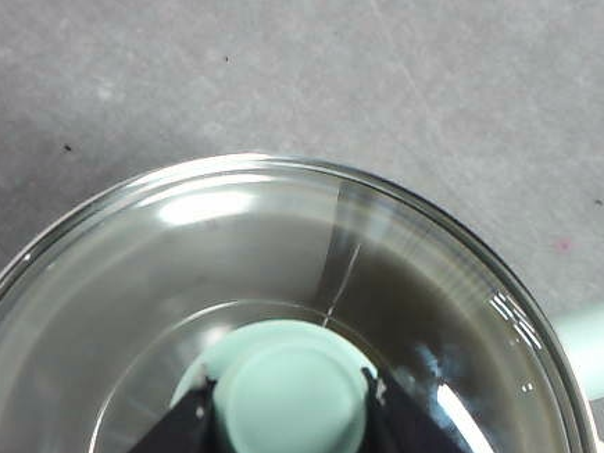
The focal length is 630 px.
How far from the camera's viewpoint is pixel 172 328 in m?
0.186

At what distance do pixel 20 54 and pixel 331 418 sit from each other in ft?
1.052

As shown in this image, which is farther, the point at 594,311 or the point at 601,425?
the point at 601,425

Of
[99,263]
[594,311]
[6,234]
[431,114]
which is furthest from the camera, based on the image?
[431,114]

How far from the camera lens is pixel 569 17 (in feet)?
1.371

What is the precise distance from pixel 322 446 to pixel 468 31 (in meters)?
0.353

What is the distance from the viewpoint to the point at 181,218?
17.5 centimetres

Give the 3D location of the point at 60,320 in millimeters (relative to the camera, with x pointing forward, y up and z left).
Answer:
(166, -25, 64)

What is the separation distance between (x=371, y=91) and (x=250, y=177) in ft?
0.706

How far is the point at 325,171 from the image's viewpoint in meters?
0.180

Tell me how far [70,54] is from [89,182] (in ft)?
0.267

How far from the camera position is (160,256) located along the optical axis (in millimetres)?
177

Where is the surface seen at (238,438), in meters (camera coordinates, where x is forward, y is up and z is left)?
(0.104, -0.035, 0.011)

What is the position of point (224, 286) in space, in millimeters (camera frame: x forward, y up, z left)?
(188, -18, 23)

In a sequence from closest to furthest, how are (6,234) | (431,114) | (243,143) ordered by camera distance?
(6,234) → (243,143) → (431,114)

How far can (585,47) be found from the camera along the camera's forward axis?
16.10 inches

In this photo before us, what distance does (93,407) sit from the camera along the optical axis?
17.6 centimetres

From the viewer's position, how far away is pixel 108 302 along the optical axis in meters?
0.173

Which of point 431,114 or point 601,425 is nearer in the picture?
point 601,425

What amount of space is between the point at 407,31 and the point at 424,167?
0.312 feet

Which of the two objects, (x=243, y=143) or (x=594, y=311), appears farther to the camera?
(x=243, y=143)

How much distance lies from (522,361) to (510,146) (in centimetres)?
22.8

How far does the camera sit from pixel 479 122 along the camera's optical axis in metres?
0.376
